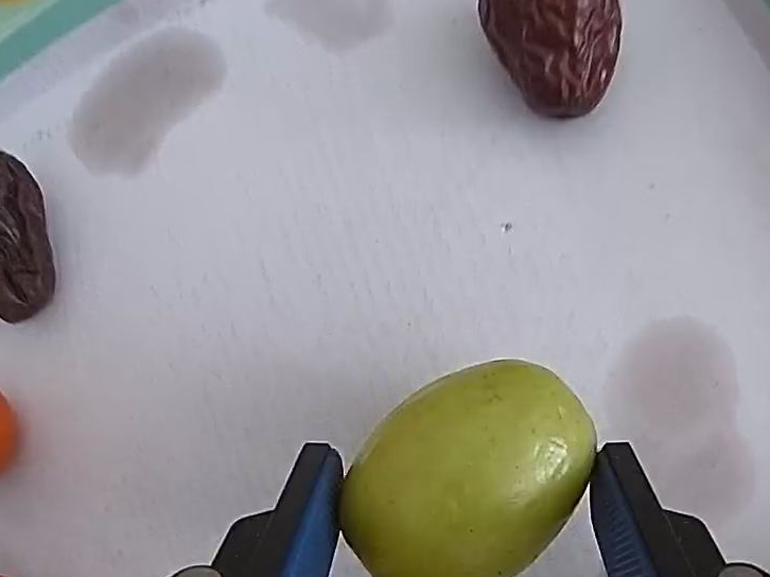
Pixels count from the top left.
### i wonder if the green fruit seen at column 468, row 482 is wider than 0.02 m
Yes.

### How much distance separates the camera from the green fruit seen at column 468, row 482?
10.4 cm.

